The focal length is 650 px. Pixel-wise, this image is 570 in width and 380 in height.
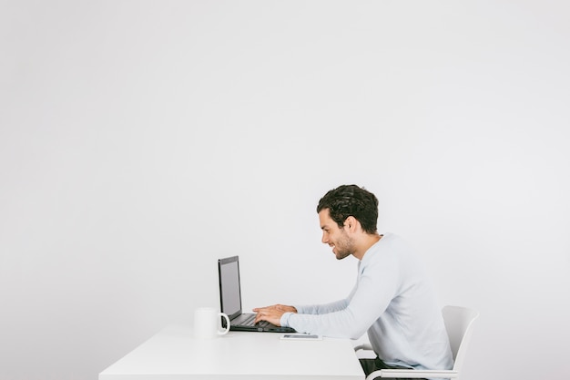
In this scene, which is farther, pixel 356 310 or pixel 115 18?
pixel 115 18

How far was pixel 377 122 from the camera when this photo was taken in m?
4.16

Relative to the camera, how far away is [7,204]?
424 cm

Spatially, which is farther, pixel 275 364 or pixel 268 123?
pixel 268 123

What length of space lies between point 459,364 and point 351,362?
689 millimetres

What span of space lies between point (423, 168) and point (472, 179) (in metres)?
0.31

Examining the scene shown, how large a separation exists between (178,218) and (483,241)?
1.93 metres

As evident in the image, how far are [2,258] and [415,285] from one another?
9.36 feet

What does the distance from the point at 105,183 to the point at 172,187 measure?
1.45 feet

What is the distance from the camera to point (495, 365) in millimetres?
4047

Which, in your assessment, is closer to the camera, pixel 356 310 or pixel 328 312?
pixel 356 310

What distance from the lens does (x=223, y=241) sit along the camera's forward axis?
414 centimetres

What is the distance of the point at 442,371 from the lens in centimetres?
243

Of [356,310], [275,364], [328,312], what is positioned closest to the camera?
[275,364]

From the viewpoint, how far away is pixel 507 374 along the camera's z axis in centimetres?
404

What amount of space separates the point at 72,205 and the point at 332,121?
1769 mm

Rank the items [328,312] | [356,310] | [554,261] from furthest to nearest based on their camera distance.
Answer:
[554,261] > [328,312] > [356,310]

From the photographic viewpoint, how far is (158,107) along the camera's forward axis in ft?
13.9

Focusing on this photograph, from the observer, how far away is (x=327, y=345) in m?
2.36

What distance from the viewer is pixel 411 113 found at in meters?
4.15

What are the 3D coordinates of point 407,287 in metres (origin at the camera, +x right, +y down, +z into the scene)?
(0.49, 0.39, 2.63)

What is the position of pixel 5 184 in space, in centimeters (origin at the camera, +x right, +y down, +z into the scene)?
(-182, -4, 424)

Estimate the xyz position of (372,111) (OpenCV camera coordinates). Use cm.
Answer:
(56, -50, 416)
